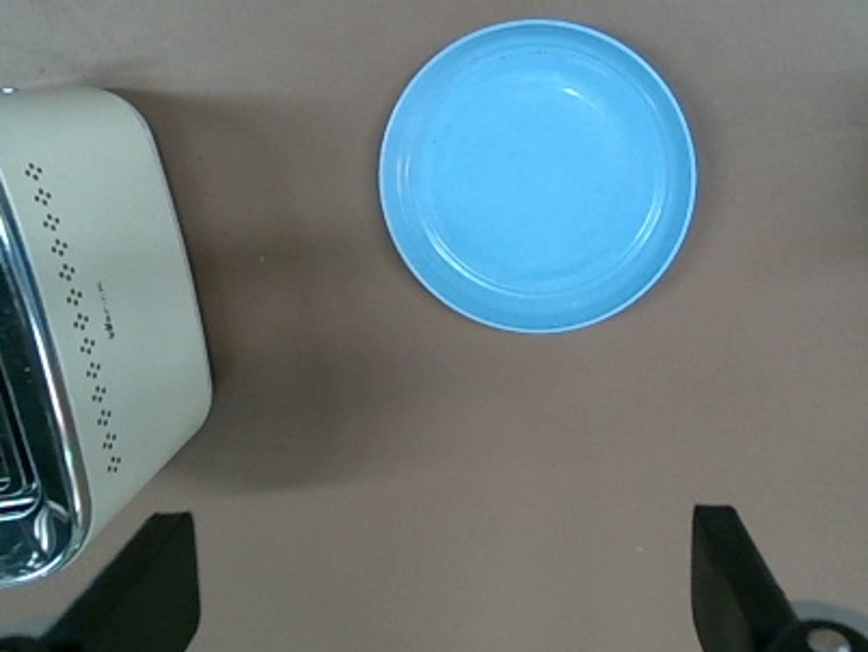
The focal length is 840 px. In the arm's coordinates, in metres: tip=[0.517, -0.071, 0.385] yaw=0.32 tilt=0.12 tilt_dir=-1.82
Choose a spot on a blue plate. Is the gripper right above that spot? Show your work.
Blue plate: at (536, 178)
Going straight down, the gripper lands at: (526, 193)
Error right in the picture ≈ 0.007 m
Error up in the picture ≈ 0.010 m
Picture right, in the arm's axes = (cos(yaw), sin(yaw)) = (cos(0.32), sin(0.32)) = (0.949, 0.315)
Picture up, in the arm's axes = (-sin(yaw), cos(yaw)) = (-0.315, 0.949)
Move = error right * picture right + error up * picture up = 0.007 * (0.949, 0.315) + 0.010 * (-0.315, 0.949) = (0.003, 0.012) m
Target = tip + move = (0.517, -0.071) + (0.003, 0.012) = (0.520, -0.059) m
Distance to move = sqrt(0.003^2 + 0.012^2) = 0.012 m
Lined up (within 0.02 m)? 0.012 < 0.02, so yes
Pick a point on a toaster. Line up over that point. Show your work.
Toaster: at (1, 227)
Going straight down, the gripper lands at: (526, 193)
Error right in the picture ≈ -0.238 m
Error up in the picture ≈ 0.016 m, after correcting for the viewing angle (in raw pixels, the point is below the landing spot)
Picture right, in the arm's axes = (cos(yaw), sin(yaw)) = (cos(0.32), sin(0.32)) = (0.949, 0.315)
Picture up, in the arm's axes = (-sin(yaw), cos(yaw)) = (-0.315, 0.949)
Move = error right * picture right + error up * picture up = -0.238 * (0.949, 0.315) + 0.016 * (-0.315, 0.949) = (-0.231, -0.060) m
Target = tip + move = (0.517, -0.071) + (-0.231, -0.060) = (0.286, -0.131) m
Distance to move = sqrt((-0.231)^2 + (-0.060)^2) = 0.239 m
Already lined up (within 0.02 m)? 0.239 >= 0.02, so no
